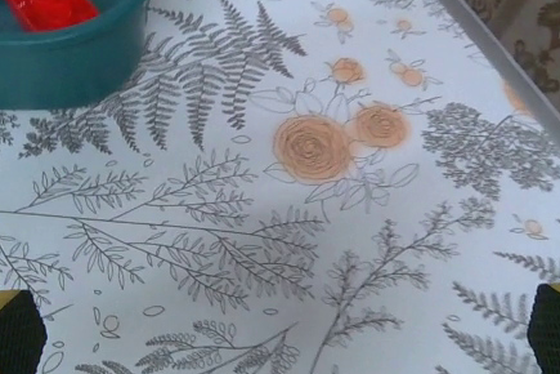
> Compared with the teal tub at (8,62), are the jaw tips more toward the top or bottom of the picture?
Bottom.
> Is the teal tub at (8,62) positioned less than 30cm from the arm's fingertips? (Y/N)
Y.
